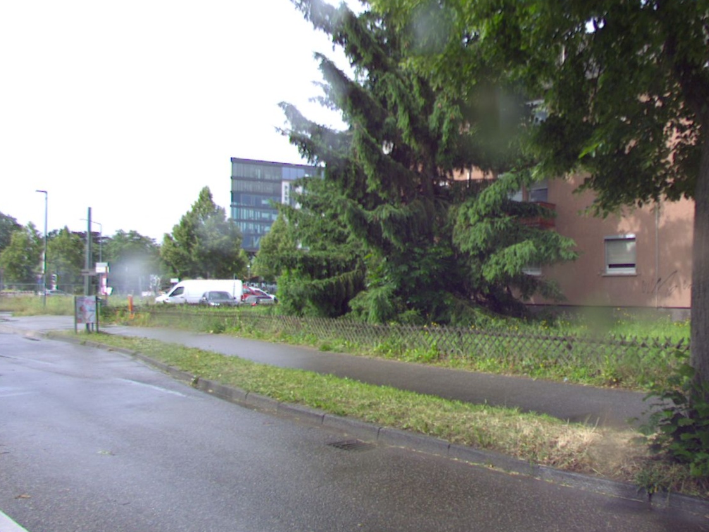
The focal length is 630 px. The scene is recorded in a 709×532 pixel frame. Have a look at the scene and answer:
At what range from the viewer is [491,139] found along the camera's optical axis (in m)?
6.23

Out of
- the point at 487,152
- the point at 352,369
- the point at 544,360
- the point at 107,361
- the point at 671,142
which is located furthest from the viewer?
the point at 487,152

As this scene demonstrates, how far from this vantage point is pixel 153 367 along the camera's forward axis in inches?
530

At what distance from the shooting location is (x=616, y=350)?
29.9 ft

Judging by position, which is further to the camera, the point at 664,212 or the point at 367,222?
the point at 664,212

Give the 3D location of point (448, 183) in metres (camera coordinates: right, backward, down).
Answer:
(3.09, -20.51, -2.63)

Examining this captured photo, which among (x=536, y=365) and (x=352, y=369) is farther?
(x=352, y=369)

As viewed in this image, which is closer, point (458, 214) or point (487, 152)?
point (458, 214)

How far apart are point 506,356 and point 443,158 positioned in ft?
26.2

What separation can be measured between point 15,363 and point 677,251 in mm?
19266

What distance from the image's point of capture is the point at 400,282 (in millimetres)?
17590

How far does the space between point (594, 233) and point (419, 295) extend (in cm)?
879

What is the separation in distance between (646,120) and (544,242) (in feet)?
45.5

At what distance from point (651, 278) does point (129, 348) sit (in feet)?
54.7

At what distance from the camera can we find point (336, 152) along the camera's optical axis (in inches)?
776

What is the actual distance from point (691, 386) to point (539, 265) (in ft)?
34.0

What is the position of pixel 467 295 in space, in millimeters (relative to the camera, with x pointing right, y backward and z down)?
(3785, -20660, 946)

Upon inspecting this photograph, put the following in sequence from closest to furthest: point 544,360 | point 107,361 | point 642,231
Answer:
point 544,360
point 107,361
point 642,231

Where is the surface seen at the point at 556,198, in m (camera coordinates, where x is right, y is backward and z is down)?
(7.89, -23.95, -2.56)

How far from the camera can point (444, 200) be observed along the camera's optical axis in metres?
20.7

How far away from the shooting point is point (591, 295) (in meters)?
22.7

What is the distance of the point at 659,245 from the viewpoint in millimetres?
20819

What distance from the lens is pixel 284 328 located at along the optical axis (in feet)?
58.4
